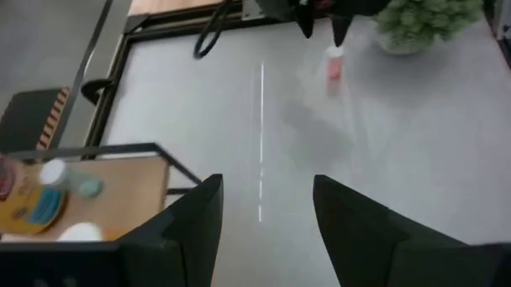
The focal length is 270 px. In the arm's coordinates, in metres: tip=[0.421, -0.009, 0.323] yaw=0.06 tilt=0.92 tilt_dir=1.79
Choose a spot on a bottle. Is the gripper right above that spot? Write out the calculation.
Bottle: pixel (334, 65)
Spot straight below the gripper: (297, 270)
Error right in the image ~ 0.093 m
Error up in the image ~ 0.302 m
Image right, in the arm's axes = (cos(yaw), sin(yaw)) = (cos(0.06), sin(0.06)) = (0.998, 0.060)
Image up, in the arm's axes = (-sin(yaw), cos(yaw)) = (-0.060, 0.998)
Move = error right * image right + error up * image up = 0.093 * (0.998, 0.060) + 0.302 * (-0.060, 0.998) = (0.075, 0.307) m
Target = tip + move = (0.421, -0.009) + (0.075, 0.307) = (0.496, 0.298) m
Length of the move = sqrt(0.075**2 + 0.307**2) = 0.316 m
Lined up (within 0.02 m)? 0.316 >= 0.02, so no
